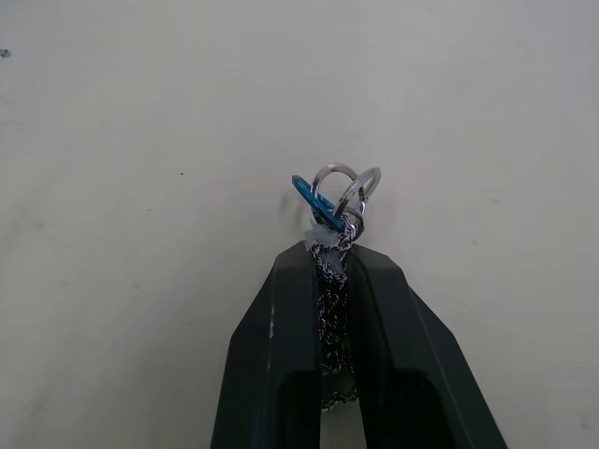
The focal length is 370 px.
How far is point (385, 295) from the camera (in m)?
0.070
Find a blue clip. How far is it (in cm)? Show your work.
Pixel: (321, 205)
Edge pixels: (293, 175), (343, 228)
Size in pixels = sqrt((343 - 293)**2 + (228 - 175)**2) = 73 px
Real size ~ 2.1 cm
Depth = focal length * real size / size in pixels = 370 * 2.1 / 73 = 10.6 cm
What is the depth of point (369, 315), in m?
0.068
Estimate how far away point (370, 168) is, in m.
0.122
